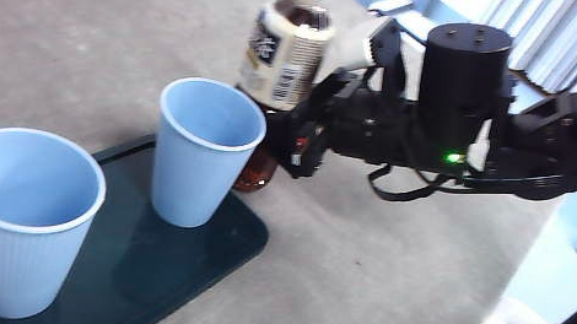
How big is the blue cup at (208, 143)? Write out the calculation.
Actual size ≈ 12.2 cm
Opposite edges: (201, 223), (215, 81)
Size in pixels = √((215 - 201)² + (223 - 81)²) = 143 px
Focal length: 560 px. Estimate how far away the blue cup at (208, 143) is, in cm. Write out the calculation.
Depth = focal length × actual size / size in pixels = 560 × 12.2 / 143 = 47.8 cm
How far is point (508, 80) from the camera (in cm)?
40.5
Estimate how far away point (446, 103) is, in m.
0.408
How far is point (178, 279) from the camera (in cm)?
45.4
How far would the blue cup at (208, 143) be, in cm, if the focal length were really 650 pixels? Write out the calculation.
Depth = focal length × actual size / size in pixels = 650 × 12.2 / 143 = 55.5 cm
